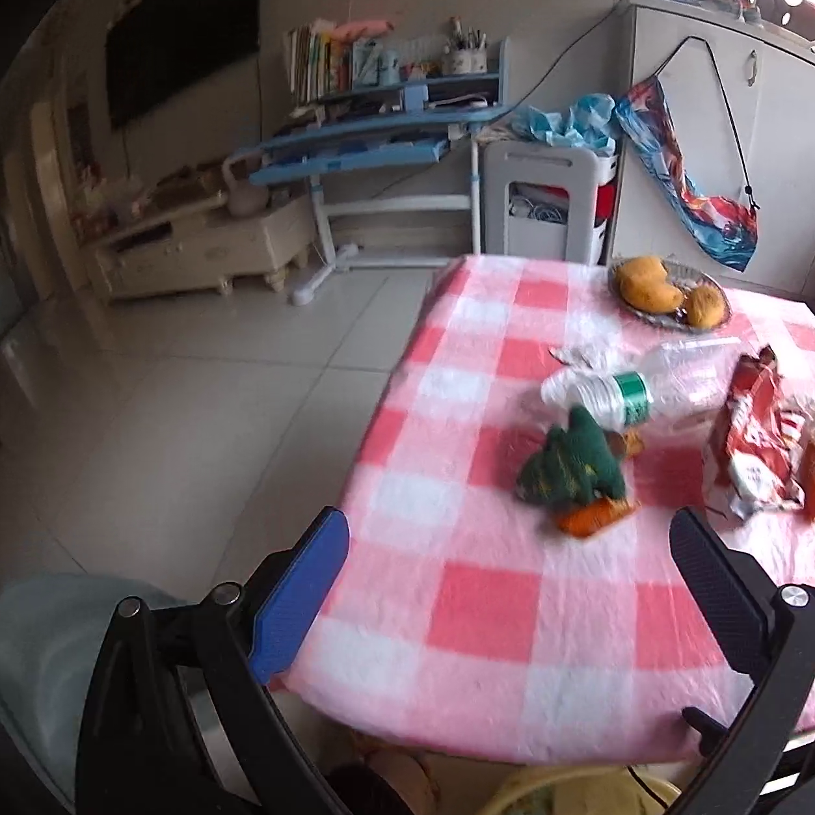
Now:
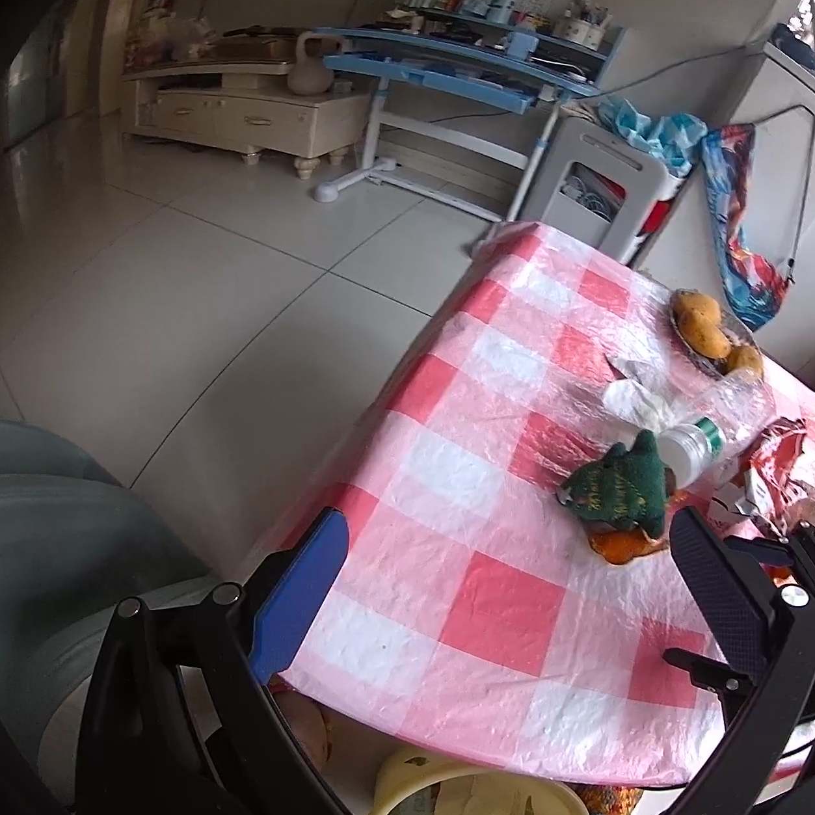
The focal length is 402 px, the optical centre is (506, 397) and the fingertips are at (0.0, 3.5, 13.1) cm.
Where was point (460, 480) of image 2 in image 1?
[423, 502]
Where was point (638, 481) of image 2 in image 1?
[580, 453]
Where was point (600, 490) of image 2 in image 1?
[547, 473]
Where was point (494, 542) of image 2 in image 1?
[462, 547]
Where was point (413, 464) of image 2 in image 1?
[379, 501]
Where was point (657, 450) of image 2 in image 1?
[593, 419]
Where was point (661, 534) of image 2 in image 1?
[623, 495]
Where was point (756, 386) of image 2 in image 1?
[721, 321]
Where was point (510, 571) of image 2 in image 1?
[482, 570]
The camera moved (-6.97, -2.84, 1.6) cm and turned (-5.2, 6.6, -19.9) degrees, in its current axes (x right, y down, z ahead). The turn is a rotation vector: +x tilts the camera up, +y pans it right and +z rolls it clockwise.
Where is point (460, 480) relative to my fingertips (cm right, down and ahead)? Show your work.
Match in image 1: (423, 502)
Lens distortion: small
Corrected for the turn = (423, 502) rotated by (5.2, -6.6, 19.9) degrees = (350, 425)
Shift in x = 350 − 460 = -110 px
Pixels from centre = 350 − 506 = -156 px
Depth = (focal length × move right − pixels from centre × move ahead) ÷ shift = (402 × (-6.97) − (-156) × 1.6) ÷ (-110) = (-2801.94 − (-249.6)) ÷ (-110) = -2552.34 ÷ (-110) = 23.2 cm
Right of the camera = (x − centre x) × depth ÷ focal length = (460 − 506) × 23.2 ÷ 402 = -2.7 cm
Down from the camera = (y − centre y) × depth ÷ focal length = (480 − 397) × 23.2 ÷ 402 = 4.8 cm
From the fingertips = (right, down, depth) − fingertips = (-2.7, 4.8, 23.2) − (0.0, 3.5, 13.1) = (-2.7, 1.3, 10.1) cm
Is that point where the fingertips would close? no
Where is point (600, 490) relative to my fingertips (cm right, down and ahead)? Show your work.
Match in image 1: (547, 473)
Lens distortion: small
Corrected for the turn = (547, 473) rotated by (5.2, -6.6, 19.9) degrees = (480, 438)
Shift in x = 480 − 600 = -120 px
Pixels from centre = 480 − 506 = -26 px
Depth = (focal length × move right − pixels from centre × move ahead) ÷ shift = (402 × (-6.97) − (-26) × 1.6) ÷ (-120) = (-2801.94 − (-41.6)) ÷ (-120) = -2760.34 ÷ (-120) = 23.0 cm
Right of the camera ≈ 5.6 cm
Down from the camera ≈ 5.5 cm
From the fingertips = (right, down, depth) − fingertips = (5.6, 5.5, 23.0) − (0.0, 3.5, 13.1) = (5.6, 2.0, 9.9) cm
Is that point where the fingertips would close? no
